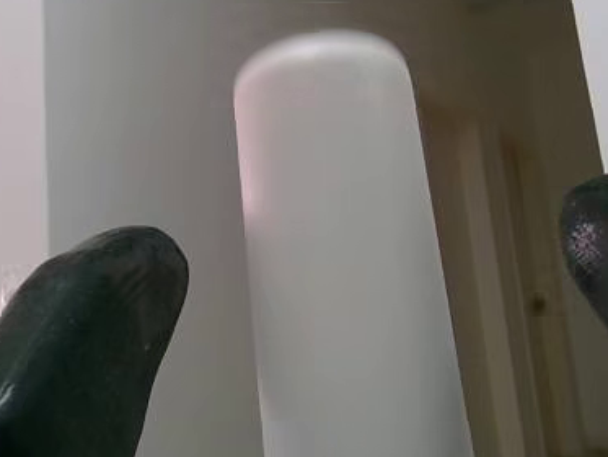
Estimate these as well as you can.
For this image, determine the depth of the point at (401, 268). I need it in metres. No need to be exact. roughly 0.10 metres
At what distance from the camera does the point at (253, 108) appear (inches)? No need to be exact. roughly 4 inches
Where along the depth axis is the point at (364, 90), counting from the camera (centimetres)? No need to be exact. roughly 10 centimetres
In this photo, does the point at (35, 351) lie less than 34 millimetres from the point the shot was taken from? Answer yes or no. no
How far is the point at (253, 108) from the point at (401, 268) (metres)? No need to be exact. roughly 0.03 metres
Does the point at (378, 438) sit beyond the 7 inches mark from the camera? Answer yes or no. no
